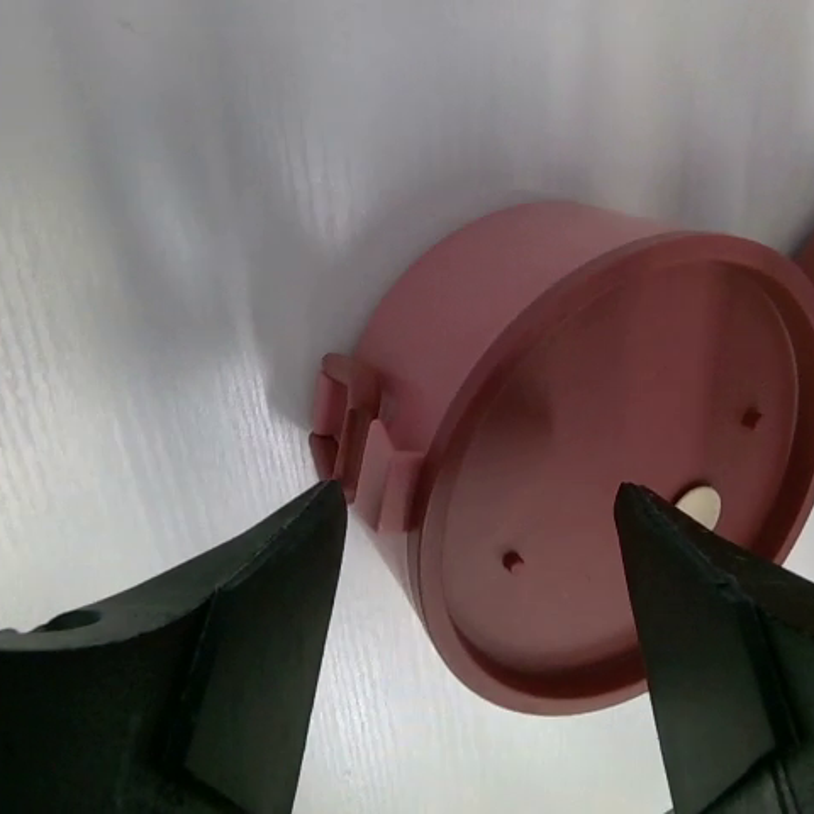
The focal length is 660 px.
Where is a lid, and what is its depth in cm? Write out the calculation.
Position in the image: (672, 372)
Edges: (433, 638), (811, 288)
Span in the image = √((811 − 433)² + (638 − 288)²) = 515 px
True span ≈ 13.8 cm
Distance from the camera = focal length × true span / span in the image = 660 × 13.8 / 515 = 17.7 cm
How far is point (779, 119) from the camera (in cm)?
24.5
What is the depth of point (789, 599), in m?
0.08
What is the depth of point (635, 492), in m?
0.14
